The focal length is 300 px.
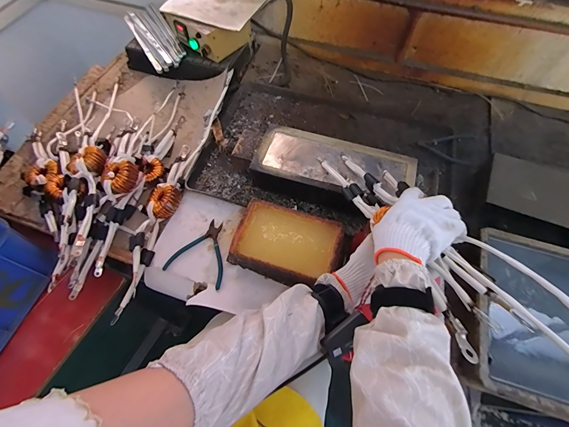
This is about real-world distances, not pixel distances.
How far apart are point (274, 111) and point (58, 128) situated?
60.0cm

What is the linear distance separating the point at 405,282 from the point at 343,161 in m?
0.381

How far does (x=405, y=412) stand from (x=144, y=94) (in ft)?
3.307

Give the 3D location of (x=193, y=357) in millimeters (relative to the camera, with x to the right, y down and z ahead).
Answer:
(-87, 138, 281)

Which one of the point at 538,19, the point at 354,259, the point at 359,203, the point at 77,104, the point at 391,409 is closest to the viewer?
the point at 391,409

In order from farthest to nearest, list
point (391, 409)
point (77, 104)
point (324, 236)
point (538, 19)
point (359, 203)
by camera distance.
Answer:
point (77, 104) → point (538, 19) → point (324, 236) → point (359, 203) → point (391, 409)

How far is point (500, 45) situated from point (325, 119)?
1.678ft

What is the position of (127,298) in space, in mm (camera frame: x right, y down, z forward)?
(-308, 167, 579)

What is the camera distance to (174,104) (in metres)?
0.868

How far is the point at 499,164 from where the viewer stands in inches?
25.91

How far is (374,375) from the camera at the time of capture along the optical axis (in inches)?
10.31

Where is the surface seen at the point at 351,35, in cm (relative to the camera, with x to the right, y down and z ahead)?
(20.7, -54.9, 91.2)

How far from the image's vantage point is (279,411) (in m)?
0.538

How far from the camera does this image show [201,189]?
704 mm

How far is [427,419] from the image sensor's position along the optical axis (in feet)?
0.751

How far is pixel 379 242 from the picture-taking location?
0.375 meters

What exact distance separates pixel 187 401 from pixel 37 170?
2.411 feet

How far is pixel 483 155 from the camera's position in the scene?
790 millimetres

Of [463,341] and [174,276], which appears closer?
[463,341]

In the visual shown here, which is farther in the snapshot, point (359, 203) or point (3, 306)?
point (3, 306)

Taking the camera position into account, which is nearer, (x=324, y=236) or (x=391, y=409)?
(x=391, y=409)

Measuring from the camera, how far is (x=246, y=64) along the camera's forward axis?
0.963m

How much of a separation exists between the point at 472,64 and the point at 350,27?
0.379m
